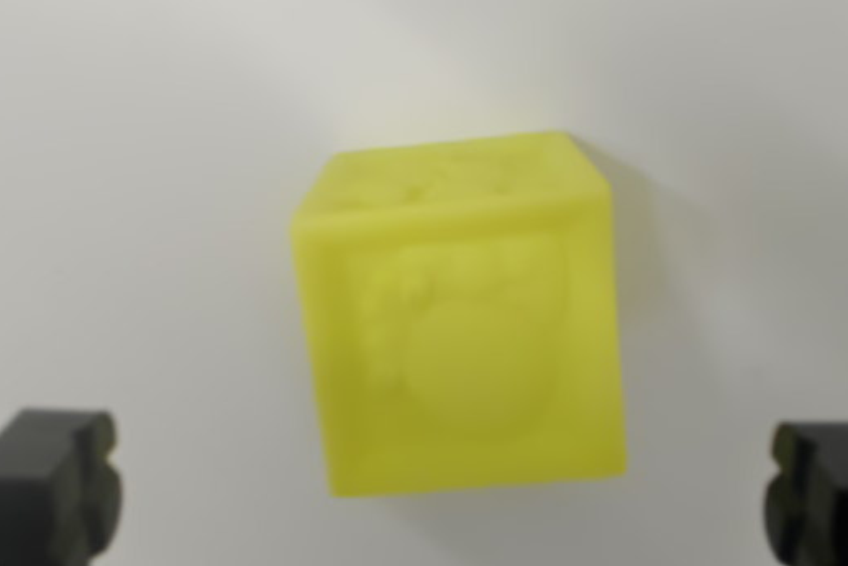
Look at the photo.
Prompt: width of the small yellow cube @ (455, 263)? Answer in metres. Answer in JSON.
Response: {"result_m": 0.054}

